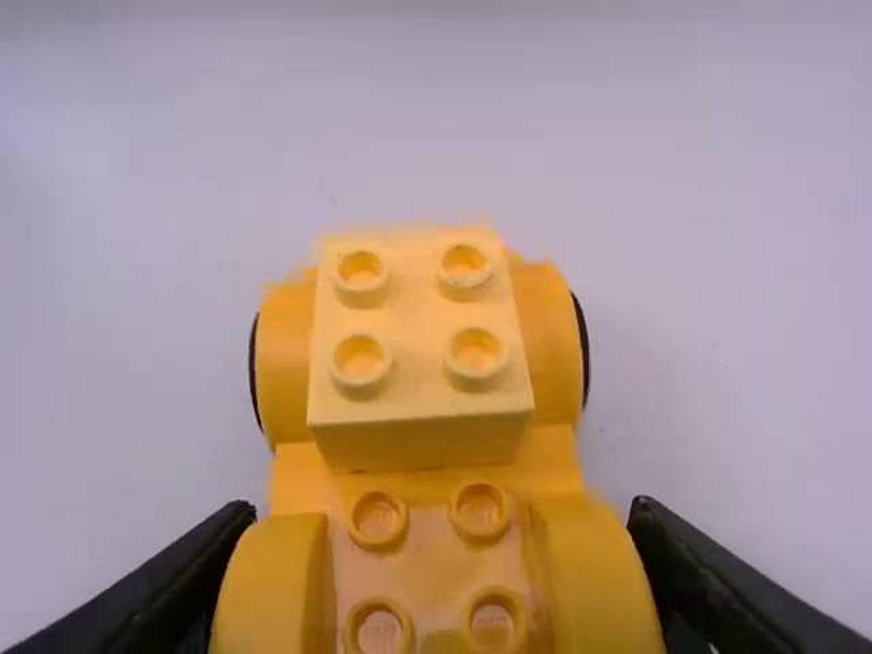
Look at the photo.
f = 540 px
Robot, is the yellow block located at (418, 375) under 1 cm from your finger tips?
No
